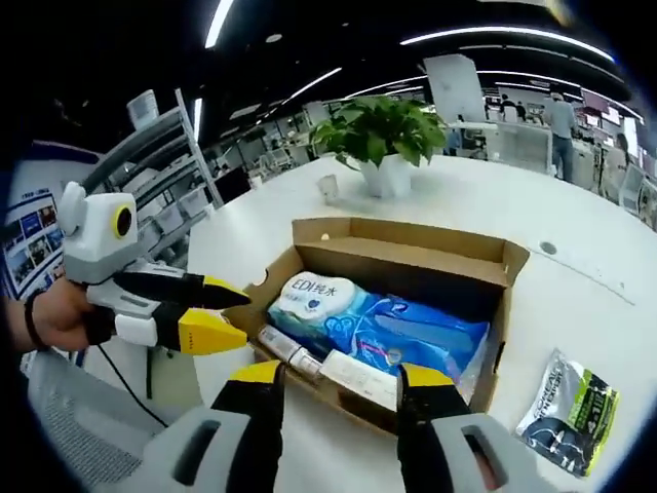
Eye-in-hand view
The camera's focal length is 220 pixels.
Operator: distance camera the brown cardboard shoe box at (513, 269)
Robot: 177 millimeters
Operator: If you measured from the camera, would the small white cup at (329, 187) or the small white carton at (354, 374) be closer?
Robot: the small white carton
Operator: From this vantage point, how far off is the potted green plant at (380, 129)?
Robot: 457 millimeters
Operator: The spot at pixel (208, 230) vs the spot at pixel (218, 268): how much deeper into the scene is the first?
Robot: 382 millimeters
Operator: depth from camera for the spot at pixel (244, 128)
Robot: 4716 millimeters
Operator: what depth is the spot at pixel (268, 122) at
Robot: 4886 millimeters
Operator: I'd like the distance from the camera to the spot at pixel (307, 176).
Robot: 1182 millimeters
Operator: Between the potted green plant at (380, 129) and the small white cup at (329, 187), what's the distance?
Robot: 259 millimeters
